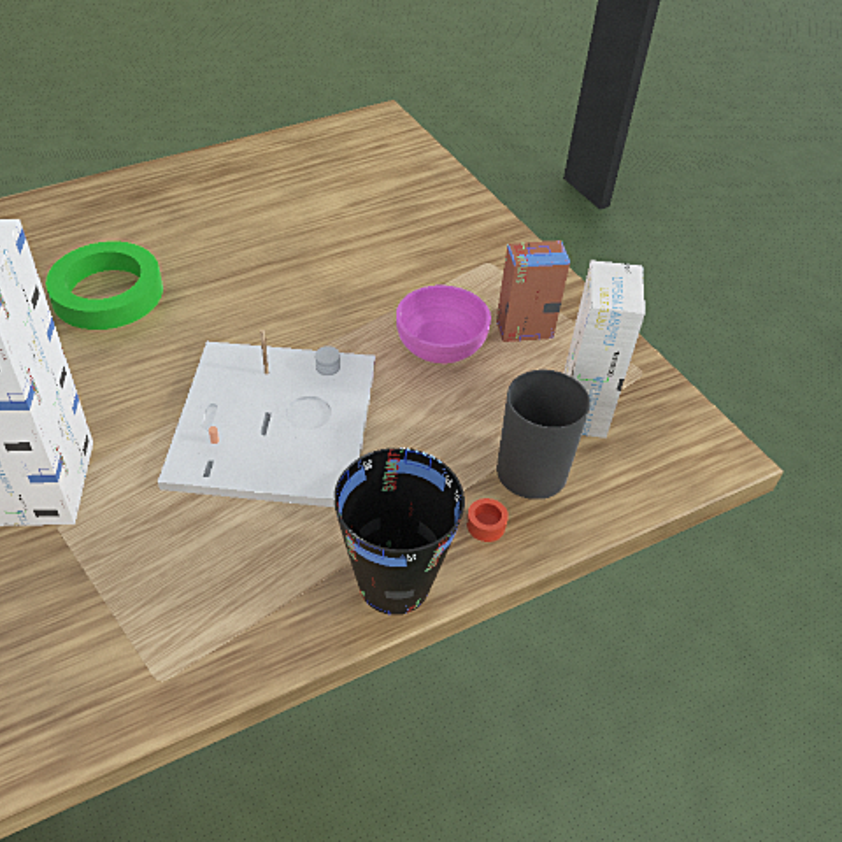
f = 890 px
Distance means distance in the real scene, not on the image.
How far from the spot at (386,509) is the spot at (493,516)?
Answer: approx. 103 mm
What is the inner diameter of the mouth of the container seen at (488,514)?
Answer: approx. 21 mm
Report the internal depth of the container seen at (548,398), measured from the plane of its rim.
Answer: approx. 82 mm
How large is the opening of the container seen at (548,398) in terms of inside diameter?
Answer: approx. 60 mm
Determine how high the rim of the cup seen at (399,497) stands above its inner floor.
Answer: approx. 105 mm
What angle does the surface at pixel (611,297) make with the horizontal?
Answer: approx. 0°
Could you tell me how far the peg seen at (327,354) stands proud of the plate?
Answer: approx. 16 mm
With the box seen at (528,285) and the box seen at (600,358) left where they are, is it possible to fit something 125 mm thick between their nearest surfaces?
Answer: no
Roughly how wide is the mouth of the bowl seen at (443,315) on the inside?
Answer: approx. 80 mm
